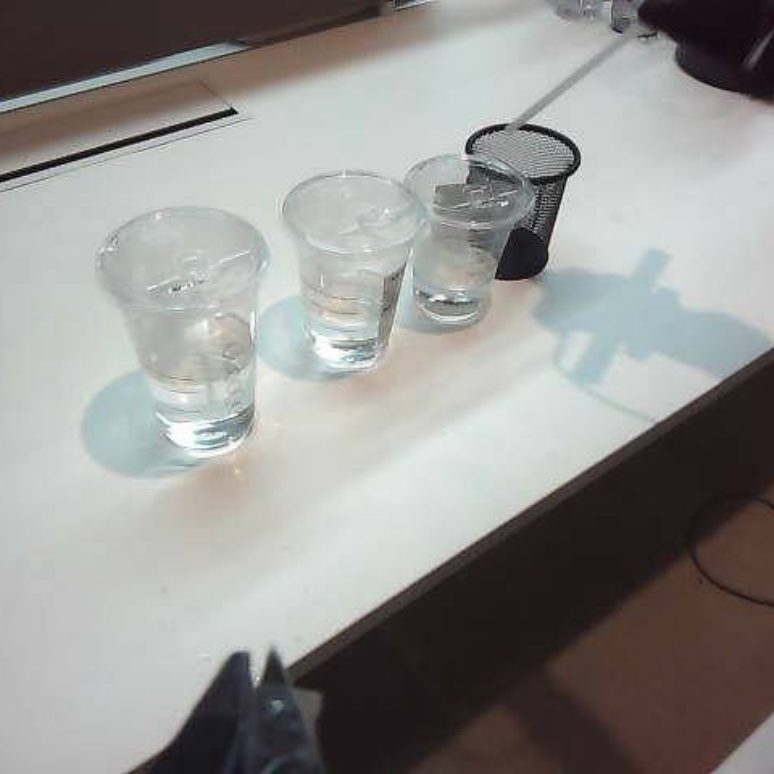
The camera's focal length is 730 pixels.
[INFO] lateral correction for the cup at (181, 270): left by 2.9 inches
[INFO] the cup at (181, 270) distance from viewpoint: 15.9 inches
